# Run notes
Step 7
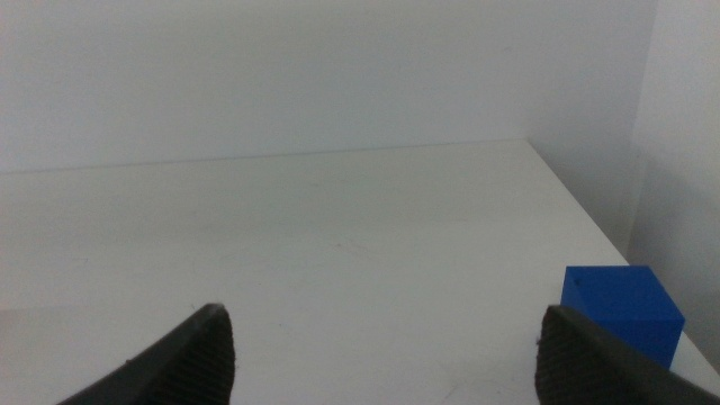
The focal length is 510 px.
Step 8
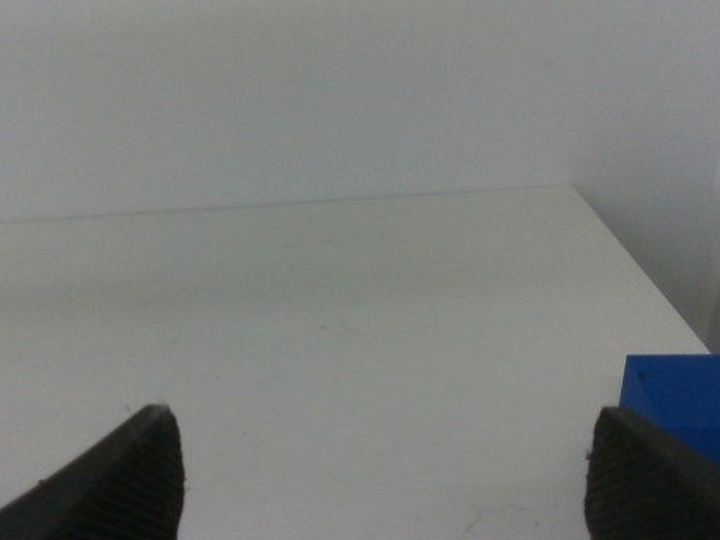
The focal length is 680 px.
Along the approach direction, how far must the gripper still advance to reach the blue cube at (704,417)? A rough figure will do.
14 cm or so.
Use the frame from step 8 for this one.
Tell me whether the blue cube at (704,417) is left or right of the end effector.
I'm going with right.
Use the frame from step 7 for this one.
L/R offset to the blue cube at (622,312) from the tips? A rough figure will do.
Estimate: 14 cm right.
